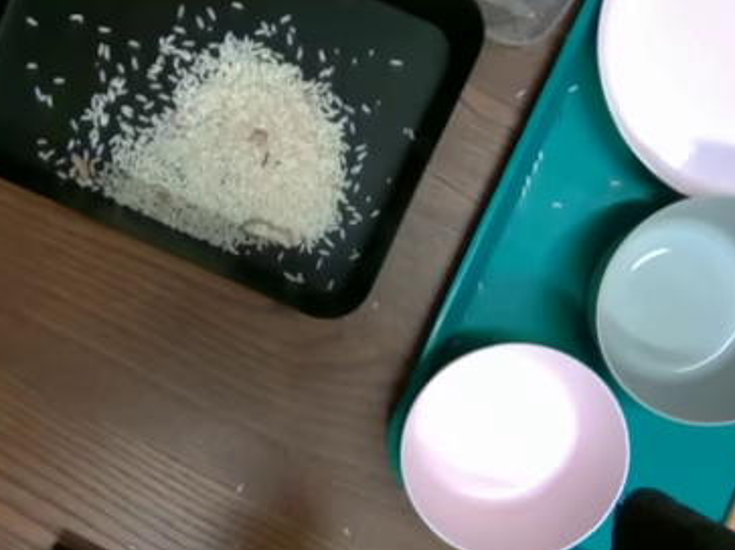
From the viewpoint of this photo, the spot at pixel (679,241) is three hundred eighty-nine millimetres away.
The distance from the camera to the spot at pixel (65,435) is three hundred eighty-six millimetres.
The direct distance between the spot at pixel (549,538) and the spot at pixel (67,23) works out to three hundred ninety-eight millimetres.
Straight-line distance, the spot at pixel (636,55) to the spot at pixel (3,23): three hundred fifty-nine millimetres.
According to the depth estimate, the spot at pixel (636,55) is three hundred seventy-nine millimetres from the camera.
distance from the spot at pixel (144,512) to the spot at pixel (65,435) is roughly sixty-eight millimetres
